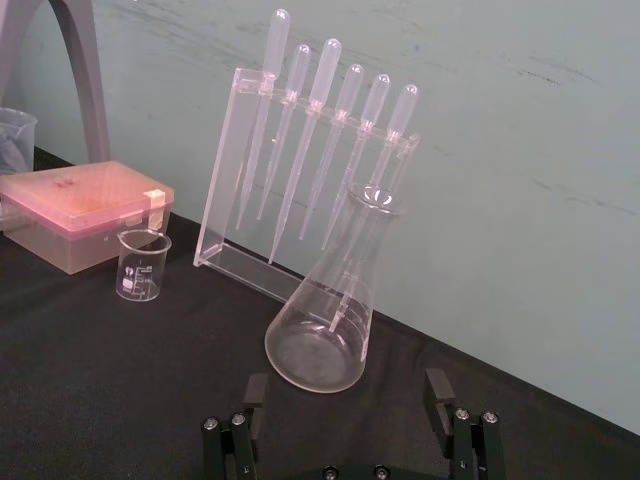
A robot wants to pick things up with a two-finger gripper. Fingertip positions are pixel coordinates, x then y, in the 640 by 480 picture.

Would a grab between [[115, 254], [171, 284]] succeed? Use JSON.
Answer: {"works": true}

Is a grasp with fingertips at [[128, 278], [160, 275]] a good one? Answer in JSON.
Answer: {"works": false, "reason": "too_narrow"}

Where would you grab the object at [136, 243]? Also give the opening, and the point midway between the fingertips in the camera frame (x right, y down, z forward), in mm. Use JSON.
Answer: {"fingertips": [[101, 266], [179, 273]], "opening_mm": 61, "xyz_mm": [-154, 20, 332]}

